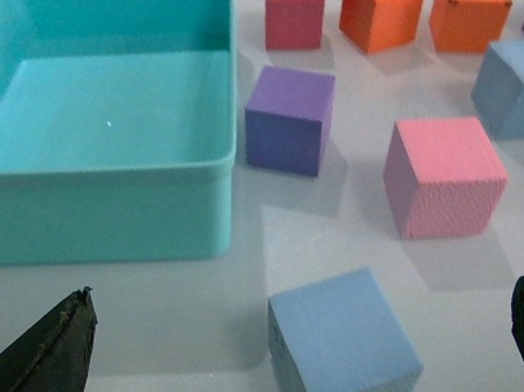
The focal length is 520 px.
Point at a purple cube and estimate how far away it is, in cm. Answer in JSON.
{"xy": [289, 103], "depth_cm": 37.6}
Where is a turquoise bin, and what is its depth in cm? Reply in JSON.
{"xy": [54, 125], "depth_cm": 46.4}
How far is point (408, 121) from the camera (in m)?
0.361
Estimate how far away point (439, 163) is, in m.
0.332
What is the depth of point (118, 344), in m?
0.315
